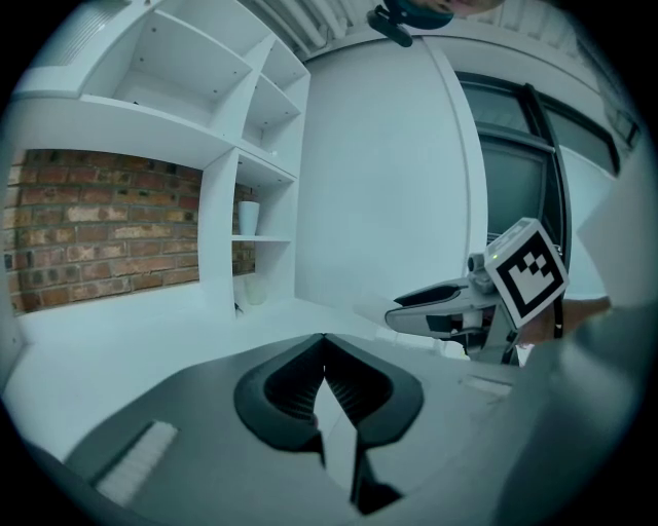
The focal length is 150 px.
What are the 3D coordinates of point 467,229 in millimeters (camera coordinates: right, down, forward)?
(689, -149, 601)

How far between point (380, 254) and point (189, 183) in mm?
938

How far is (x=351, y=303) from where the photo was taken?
887 mm

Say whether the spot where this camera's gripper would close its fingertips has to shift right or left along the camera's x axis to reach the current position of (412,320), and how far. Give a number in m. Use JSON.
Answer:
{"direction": "right", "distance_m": 0.082}

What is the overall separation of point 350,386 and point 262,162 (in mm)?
564

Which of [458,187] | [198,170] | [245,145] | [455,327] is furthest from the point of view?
[458,187]

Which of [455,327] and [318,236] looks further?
[318,236]

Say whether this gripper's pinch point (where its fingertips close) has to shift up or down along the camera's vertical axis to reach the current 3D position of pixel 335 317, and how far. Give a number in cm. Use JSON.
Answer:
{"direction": "down", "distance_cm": 14.3}

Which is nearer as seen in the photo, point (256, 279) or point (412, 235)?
point (256, 279)

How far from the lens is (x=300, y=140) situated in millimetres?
576

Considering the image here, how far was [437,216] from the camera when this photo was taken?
0.658 meters

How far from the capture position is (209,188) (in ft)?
1.342

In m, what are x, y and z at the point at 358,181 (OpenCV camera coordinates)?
(0.176, -0.440, 0.804)

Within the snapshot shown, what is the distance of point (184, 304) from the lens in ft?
1.419

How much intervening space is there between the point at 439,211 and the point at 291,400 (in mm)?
881

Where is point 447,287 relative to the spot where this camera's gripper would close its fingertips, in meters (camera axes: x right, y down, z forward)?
(0.144, -0.019, 0.055)

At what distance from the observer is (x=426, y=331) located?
0.456 feet

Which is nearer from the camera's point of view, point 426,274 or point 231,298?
point 231,298

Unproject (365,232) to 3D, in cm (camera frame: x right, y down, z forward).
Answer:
(20.8, -14.7, 81.5)

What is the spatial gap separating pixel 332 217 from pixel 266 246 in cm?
42.0

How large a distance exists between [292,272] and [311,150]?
0.835 metres

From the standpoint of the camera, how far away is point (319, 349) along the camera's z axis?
9.6cm

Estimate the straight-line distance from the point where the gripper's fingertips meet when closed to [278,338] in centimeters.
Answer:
32.4

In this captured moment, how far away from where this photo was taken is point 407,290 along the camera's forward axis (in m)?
0.749

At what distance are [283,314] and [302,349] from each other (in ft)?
1.484

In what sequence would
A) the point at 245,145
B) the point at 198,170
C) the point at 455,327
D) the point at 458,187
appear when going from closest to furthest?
the point at 455,327 < the point at 245,145 < the point at 198,170 < the point at 458,187

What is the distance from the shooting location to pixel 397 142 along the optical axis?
687 millimetres
